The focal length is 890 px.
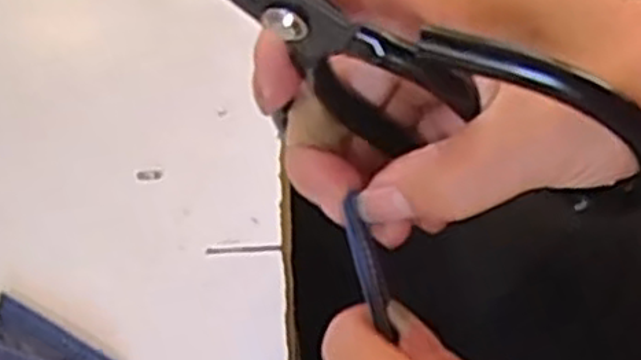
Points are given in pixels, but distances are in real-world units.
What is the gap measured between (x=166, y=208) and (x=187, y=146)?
27 millimetres

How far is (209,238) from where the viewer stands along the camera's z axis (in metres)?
0.330

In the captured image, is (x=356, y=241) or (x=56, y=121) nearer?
(x=356, y=241)

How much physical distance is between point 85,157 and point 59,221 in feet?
0.093

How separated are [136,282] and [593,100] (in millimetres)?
176

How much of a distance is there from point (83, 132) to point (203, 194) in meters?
0.058

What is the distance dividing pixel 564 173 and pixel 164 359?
152 millimetres

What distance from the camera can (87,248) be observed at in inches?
13.04

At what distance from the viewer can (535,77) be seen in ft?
0.723

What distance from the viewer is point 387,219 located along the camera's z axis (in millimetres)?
258

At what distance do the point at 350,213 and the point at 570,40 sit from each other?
0.076 m

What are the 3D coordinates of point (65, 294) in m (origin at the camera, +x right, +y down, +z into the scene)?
(-0.091, 0.041, 0.321)

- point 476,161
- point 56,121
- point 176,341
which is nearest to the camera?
point 476,161

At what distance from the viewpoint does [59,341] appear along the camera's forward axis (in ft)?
1.015

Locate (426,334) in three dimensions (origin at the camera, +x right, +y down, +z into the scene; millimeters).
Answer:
(30, 44, 252)

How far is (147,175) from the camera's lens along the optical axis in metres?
0.346

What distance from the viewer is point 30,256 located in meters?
0.328

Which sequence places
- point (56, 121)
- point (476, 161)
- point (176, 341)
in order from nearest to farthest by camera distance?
1. point (476, 161)
2. point (176, 341)
3. point (56, 121)

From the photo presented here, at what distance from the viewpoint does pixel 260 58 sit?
0.252m

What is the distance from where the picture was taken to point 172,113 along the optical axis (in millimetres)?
360

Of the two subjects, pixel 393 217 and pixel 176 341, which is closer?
pixel 393 217

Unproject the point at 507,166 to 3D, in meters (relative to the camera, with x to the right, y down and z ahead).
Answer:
(0.050, -0.003, 0.236)
